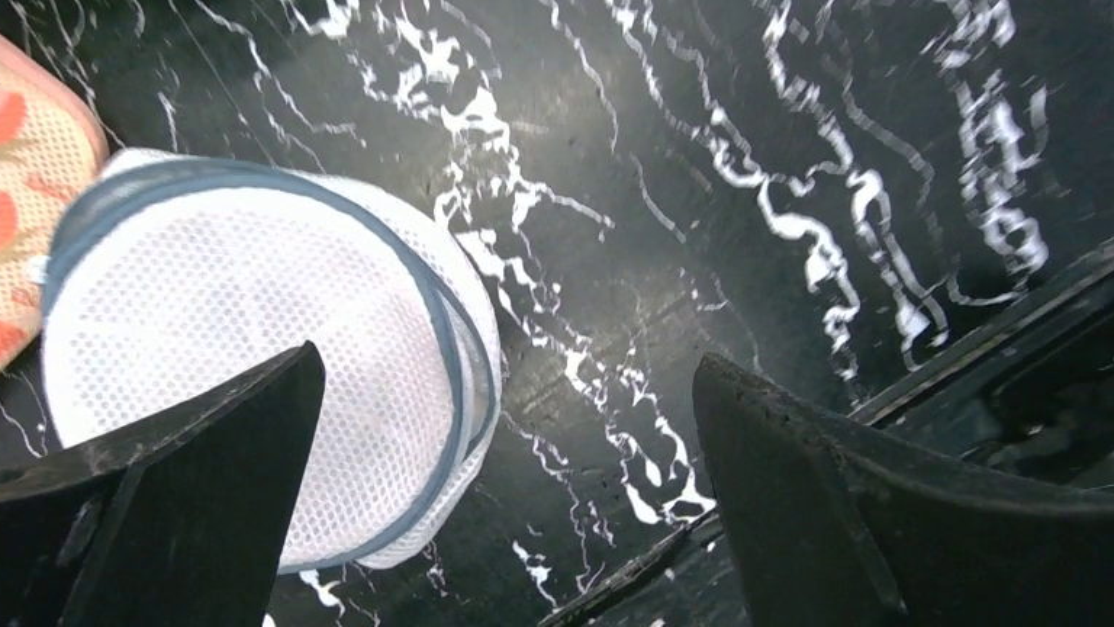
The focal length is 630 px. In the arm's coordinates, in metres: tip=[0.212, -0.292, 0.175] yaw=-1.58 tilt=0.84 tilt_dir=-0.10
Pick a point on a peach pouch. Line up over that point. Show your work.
Peach pouch: at (5, 132)
Spot straight below the gripper: (483, 319)
Error right in the image ≈ -0.200 m
Error up in the image ≈ 0.079 m
Image right, in the arm's axes = (cos(yaw), sin(yaw)) = (cos(-1.58), sin(-1.58)) = (-0.009, -1.000)
Image up, in the arm's axes = (-sin(yaw), cos(yaw)) = (1.000, -0.009)
Move = error right · image right + error up · image up = -0.200 · (-0.009, -1.000) + 0.079 · (1.000, -0.009) = (0.081, 0.199) m
Target = tip + move = (0.212, -0.292) + (0.081, 0.199) = (0.293, -0.093) m
Distance to move = √(0.081² + 0.199²) = 0.215 m
Lined up before moving (within 0.02 m)? 0.215 ≥ 0.02, so no
